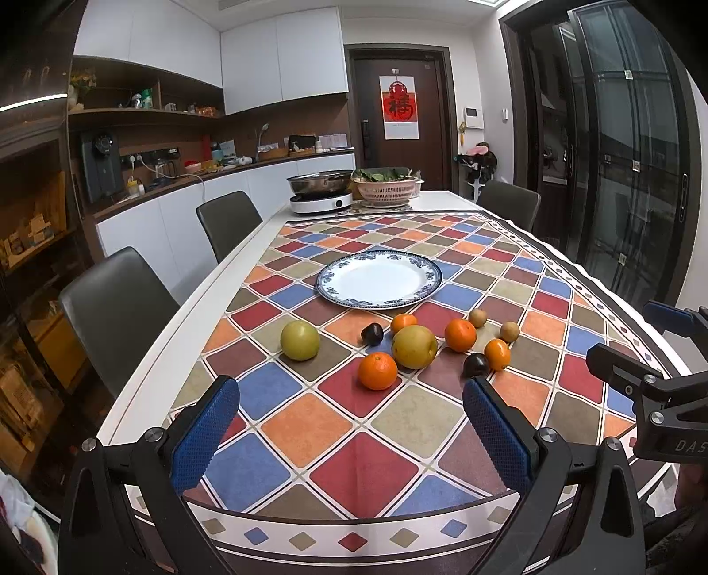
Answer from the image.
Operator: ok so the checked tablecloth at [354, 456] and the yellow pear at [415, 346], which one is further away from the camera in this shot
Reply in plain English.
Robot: Between the yellow pear at [415, 346] and the checked tablecloth at [354, 456], the one that lies farther from the camera is the yellow pear.
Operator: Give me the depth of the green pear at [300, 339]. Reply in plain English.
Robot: The green pear at [300, 339] appears at a camera distance of 0.308m.
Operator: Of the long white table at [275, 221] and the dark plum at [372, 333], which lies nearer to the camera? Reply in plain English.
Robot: In the comparison between the long white table at [275, 221] and the dark plum at [372, 333], the closer to the camera is the dark plum.
